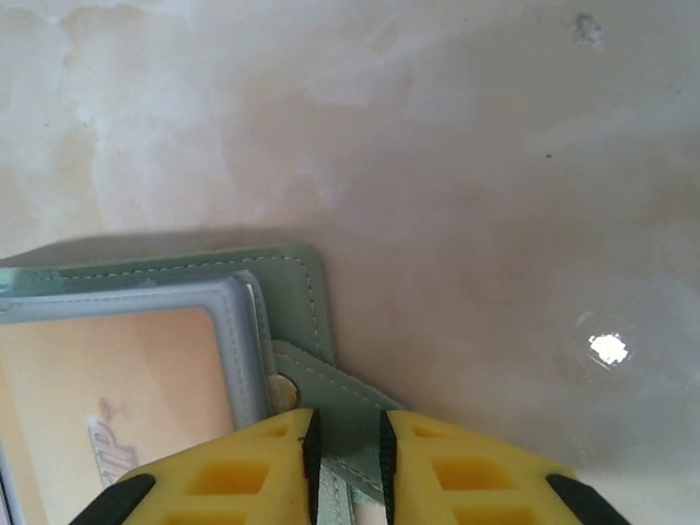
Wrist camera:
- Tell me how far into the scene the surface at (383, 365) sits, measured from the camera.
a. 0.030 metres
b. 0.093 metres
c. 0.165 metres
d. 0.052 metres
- b
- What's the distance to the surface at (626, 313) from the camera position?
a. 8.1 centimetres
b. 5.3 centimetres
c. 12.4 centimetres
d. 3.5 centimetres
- a
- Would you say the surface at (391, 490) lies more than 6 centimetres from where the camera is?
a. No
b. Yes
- b
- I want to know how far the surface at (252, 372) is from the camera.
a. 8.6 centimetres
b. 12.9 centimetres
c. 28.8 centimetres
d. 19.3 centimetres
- a
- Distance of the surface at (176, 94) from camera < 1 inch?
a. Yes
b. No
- b
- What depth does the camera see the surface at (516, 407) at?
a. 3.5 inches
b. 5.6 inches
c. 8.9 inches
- a
